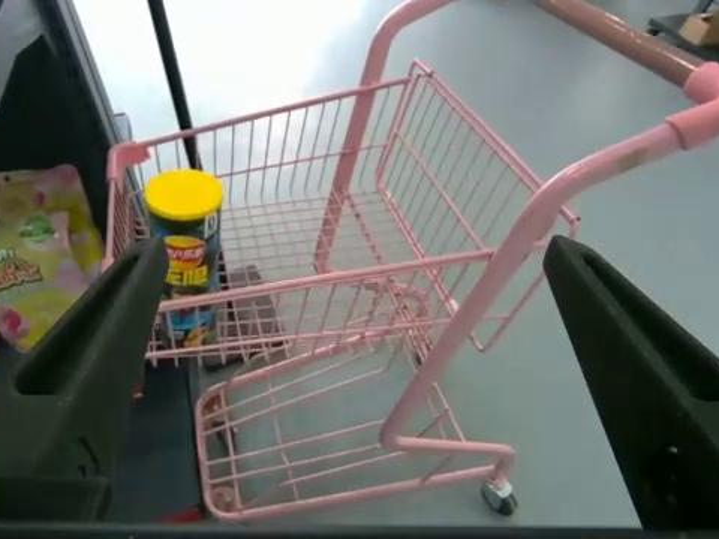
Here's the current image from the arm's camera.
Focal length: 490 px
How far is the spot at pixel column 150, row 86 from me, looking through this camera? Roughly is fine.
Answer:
2.1 meters or so.
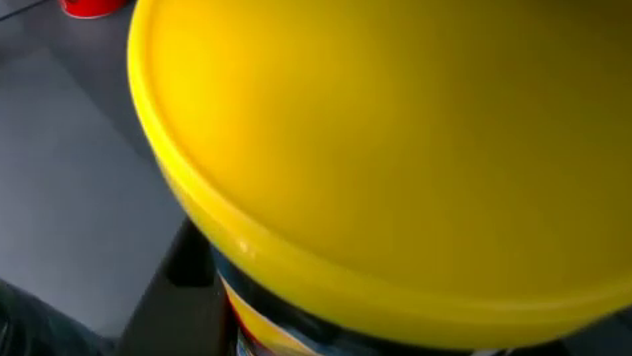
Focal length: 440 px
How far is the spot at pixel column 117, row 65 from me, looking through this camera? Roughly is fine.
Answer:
0.4 meters or so.
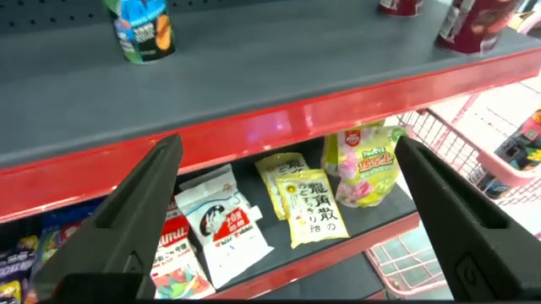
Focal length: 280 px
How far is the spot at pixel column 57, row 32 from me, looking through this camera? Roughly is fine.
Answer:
0.4 meters or so.
